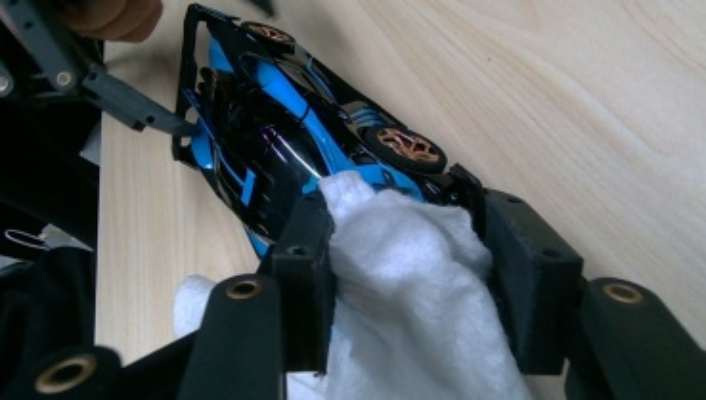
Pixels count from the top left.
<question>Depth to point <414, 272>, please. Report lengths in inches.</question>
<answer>Point <414, 272> lies at roughly 3.3 in from the camera.</answer>
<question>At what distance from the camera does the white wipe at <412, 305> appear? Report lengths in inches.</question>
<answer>In this image, the depth of the white wipe at <412, 305> is roughly 3.2 in.</answer>
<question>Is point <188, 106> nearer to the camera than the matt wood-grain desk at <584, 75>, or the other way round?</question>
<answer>Of the matt wood-grain desk at <584, 75> and point <188, 106>, nearest the camera position is the matt wood-grain desk at <584, 75>.</answer>
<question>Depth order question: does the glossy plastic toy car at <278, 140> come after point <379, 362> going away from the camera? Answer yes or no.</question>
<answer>Yes.</answer>
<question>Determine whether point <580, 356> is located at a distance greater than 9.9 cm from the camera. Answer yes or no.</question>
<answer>No.</answer>
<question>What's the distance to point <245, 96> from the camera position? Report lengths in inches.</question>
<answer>Measured from the camera, point <245, 96> is 5.9 in away.</answer>
